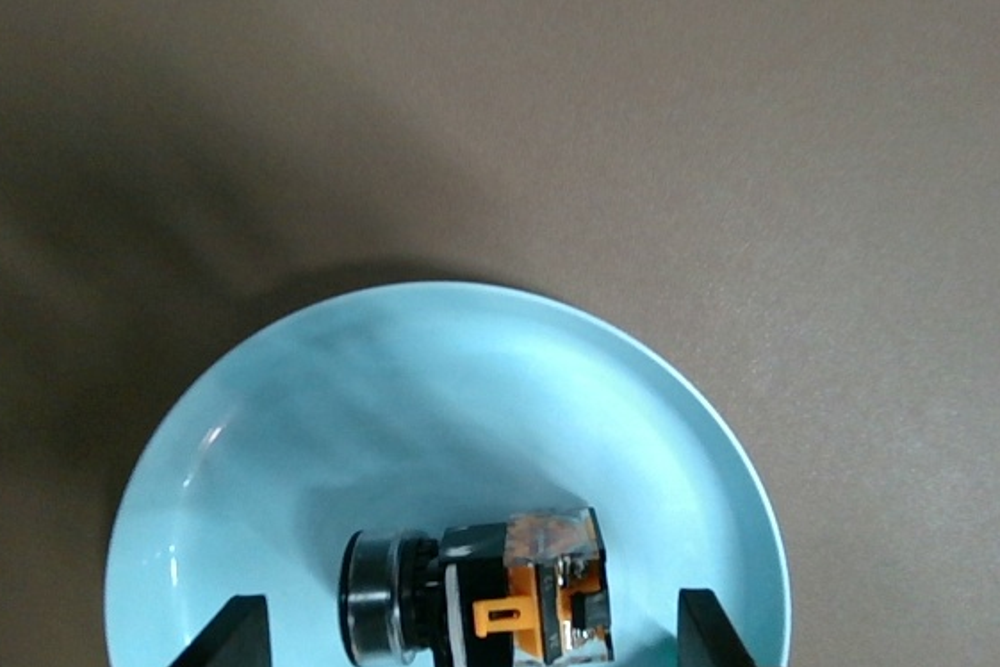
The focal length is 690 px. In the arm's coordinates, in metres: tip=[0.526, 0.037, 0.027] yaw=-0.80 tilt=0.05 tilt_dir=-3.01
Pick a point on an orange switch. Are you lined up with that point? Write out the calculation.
Orange switch: at (480, 598)
Where the gripper would land: (478, 601)
Offset right in the picture ≈ 0.001 m
Offset up in the picture ≈ 0.001 m
Picture right, in the arm's axes = (cos(yaw), sin(yaw)) = (cos(-0.80), sin(-0.80)) = (0.697, -0.717)
Picture up, in the arm's axes = (-sin(yaw), cos(yaw)) = (0.717, 0.697)
Move = offset right · picture right + offset up · picture up = 0.001 · (0.697, -0.717) + 0.001 · (0.717, 0.697) = (0.001, 0.000) m
New position = tip + move = (0.526, 0.037) + (0.001, 0.000) = (0.527, 0.037) m
Distance to move = √(0.001² + 0.000²) = 0.001 m
Lined up (within 0.02 m)? 0.001 < 0.02, so yes
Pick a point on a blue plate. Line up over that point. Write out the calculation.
Blue plate: at (462, 393)
Where the gripper would land: (478, 601)
Offset right in the picture ≈ -0.006 m
Offset up in the picture ≈ 0.046 m
Picture right, in the arm's axes = (cos(yaw), sin(yaw)) = (cos(-0.80), sin(-0.80)) = (0.697, -0.717)
Picture up, in the arm's axes = (-sin(yaw), cos(yaw)) = (0.717, 0.697)
Move = offset right · picture right + offset up · picture up = -0.006 · (0.697, -0.717) + 0.046 · (0.717, 0.697) = (0.029, 0.036) m
New position = tip + move = (0.526, 0.037) + (0.029, 0.036) = (0.555, 0.073) m
Distance to move = √(0.029² + 0.036²) = 0.046 m
Lined up before moving (within 0.02 m)? 0.046 ≥ 0.02, so no
